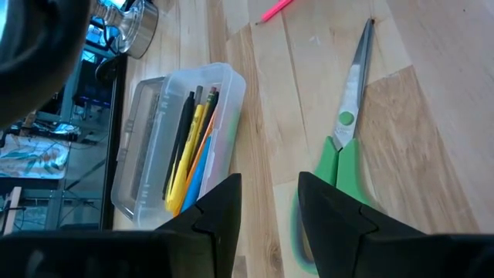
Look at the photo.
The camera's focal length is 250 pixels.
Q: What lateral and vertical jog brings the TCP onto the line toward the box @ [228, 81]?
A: Translate 0.031 m left and 0.025 m up.
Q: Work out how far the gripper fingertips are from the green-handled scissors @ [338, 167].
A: The gap is 0.095 m.
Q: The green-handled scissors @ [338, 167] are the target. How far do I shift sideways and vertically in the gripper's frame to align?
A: Move 0.056 m right and 0.026 m down.
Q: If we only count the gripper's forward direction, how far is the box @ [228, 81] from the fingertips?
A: Approx. 0.169 m.
